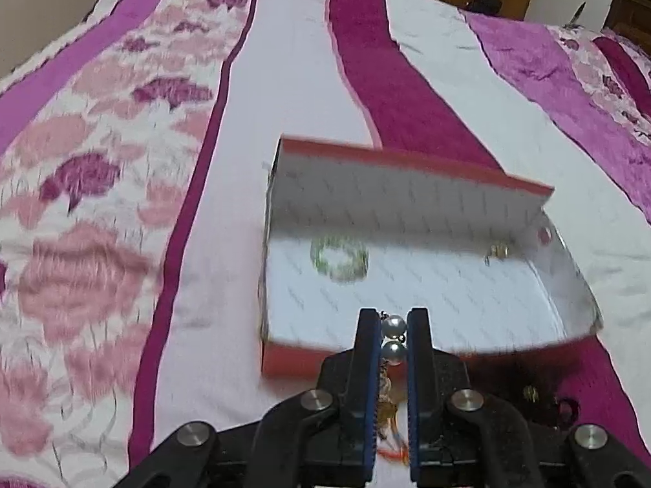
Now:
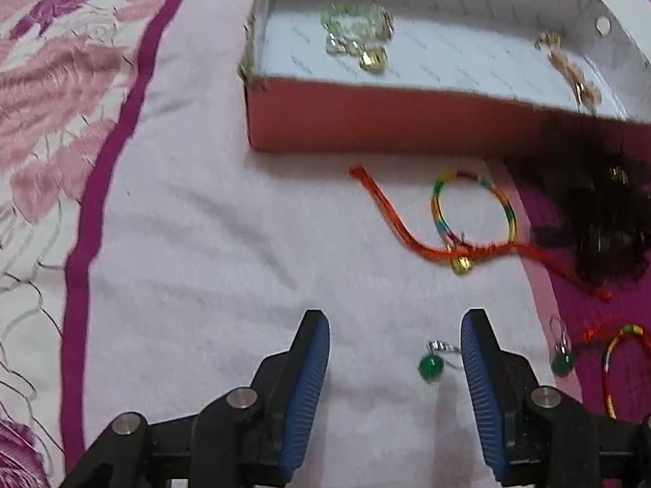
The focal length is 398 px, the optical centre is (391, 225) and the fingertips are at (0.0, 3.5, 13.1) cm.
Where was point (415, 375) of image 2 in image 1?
out of view
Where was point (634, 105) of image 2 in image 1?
[564, 308]
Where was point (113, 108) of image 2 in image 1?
[147, 314]
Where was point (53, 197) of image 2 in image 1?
[107, 386]
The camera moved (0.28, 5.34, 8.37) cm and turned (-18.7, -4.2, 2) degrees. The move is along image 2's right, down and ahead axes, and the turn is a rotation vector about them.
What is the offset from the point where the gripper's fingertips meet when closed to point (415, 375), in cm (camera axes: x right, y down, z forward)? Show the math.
Same point in image 1: out of view, so can't triangulate
Depth by eye: about 14.2 cm
Right of the camera: about 0.9 cm
Down from the camera: about 5.6 cm
Offset = (right, down, depth) - fingertips = (0.9, 5.6, 14.2) - (0.0, 3.5, 13.1) = (0.9, 2.1, 1.1) cm
Between the fingers? no
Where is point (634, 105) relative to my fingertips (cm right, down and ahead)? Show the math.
Same point in image 1: (564, 308)
Lens distortion: too large to triangulate
Depth by eye: about 26.0 cm
Right of the camera: about 19.1 cm
Down from the camera: about -9.4 cm
Offset = (right, down, depth) - fingertips = (19.1, -9.4, 26.0) - (0.0, 3.5, 13.1) = (19.1, -12.9, 12.9) cm
Between the fingers? no
